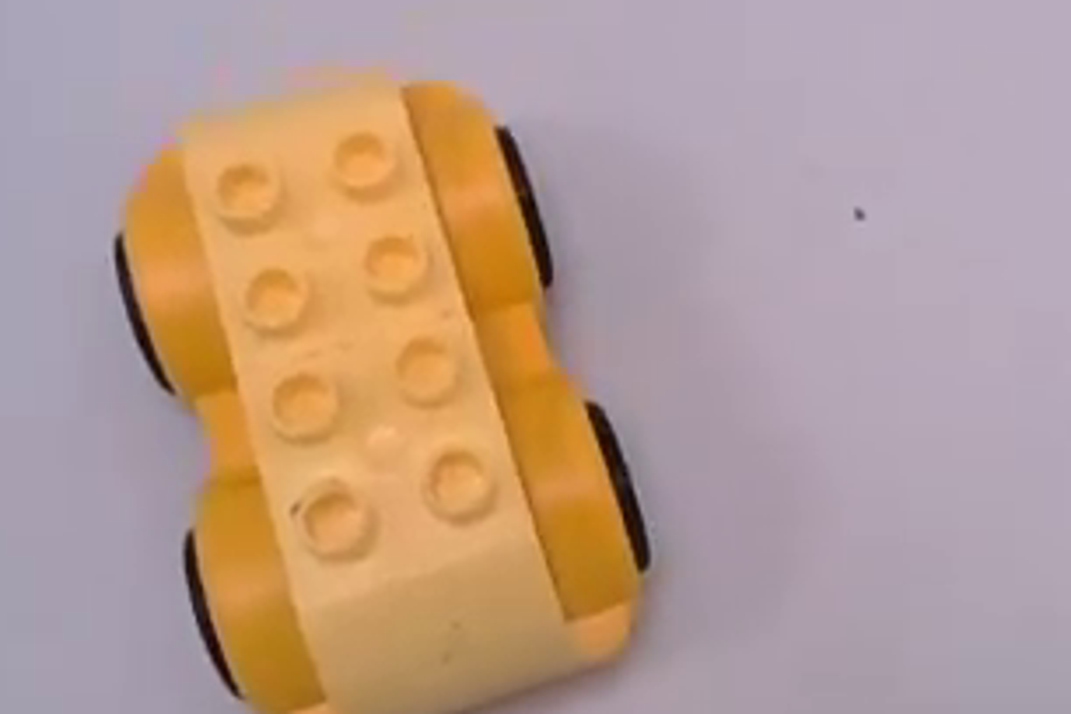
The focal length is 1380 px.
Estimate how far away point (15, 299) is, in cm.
22.0
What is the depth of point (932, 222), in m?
0.237
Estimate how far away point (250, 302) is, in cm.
18.3
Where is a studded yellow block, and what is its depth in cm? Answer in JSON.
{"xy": [421, 544], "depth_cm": 17.6}
